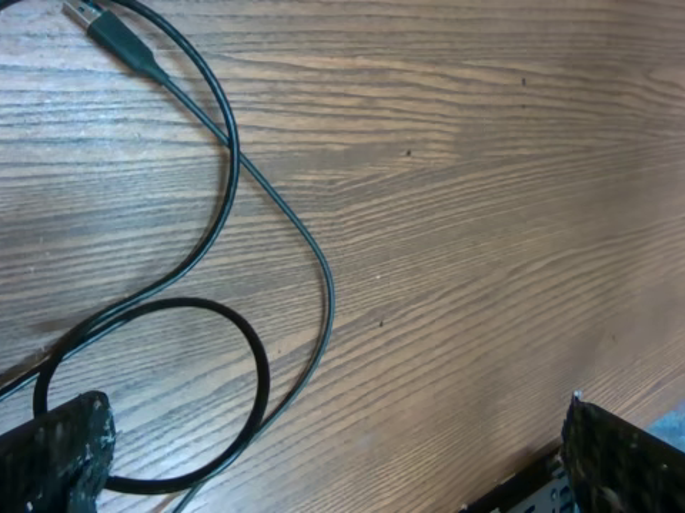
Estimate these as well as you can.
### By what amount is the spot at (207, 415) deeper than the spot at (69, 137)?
About 53 millimetres further away.

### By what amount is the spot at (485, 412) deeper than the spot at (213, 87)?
About 172 millimetres further away.

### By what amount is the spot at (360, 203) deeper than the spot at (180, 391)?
About 48 millimetres further away.

